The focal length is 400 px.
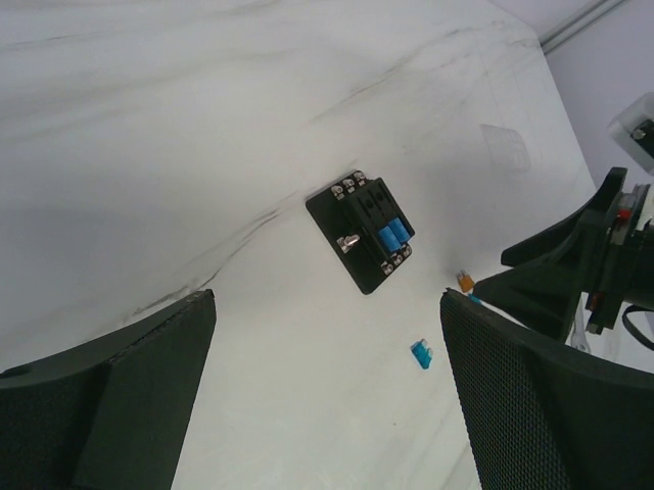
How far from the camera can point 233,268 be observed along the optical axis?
0.245 m

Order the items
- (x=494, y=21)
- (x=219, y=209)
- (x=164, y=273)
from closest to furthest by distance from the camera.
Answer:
(x=164, y=273)
(x=219, y=209)
(x=494, y=21)

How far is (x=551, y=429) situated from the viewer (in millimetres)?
76

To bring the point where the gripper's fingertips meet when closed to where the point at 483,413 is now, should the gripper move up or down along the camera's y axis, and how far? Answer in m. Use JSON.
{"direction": "down", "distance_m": 0.028}

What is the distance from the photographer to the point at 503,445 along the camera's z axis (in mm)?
97

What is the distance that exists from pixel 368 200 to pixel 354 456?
177 millimetres

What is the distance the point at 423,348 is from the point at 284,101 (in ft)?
0.732

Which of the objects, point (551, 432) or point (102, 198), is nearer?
point (551, 432)

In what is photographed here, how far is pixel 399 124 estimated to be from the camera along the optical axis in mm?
392

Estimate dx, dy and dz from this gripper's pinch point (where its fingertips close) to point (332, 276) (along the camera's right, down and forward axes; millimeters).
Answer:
(10, 3, 137)

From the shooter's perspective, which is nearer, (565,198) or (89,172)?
(89,172)

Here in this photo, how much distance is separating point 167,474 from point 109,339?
4.4 centimetres

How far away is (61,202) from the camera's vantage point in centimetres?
20.2

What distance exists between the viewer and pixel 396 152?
37.5 centimetres

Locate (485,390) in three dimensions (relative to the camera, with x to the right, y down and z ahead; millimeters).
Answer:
(43, 39, 107)

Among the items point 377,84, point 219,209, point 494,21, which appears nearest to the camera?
point 219,209

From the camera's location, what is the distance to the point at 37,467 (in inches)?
2.55

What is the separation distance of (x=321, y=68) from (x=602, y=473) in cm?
34.6

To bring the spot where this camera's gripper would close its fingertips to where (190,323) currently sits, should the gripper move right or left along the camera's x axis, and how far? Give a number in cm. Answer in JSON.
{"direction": "left", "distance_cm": 3.7}

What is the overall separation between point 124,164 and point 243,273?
92 mm

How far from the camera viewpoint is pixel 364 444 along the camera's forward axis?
0.855ft

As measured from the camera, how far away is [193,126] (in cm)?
25.8

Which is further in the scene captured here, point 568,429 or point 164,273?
point 164,273

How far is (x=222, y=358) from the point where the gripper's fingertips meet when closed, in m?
0.103

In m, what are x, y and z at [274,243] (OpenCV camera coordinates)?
(-0.035, -0.002, 0.267)

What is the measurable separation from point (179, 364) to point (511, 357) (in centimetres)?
9.0

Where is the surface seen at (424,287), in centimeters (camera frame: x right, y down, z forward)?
(8.3, 3.5, 34.0)
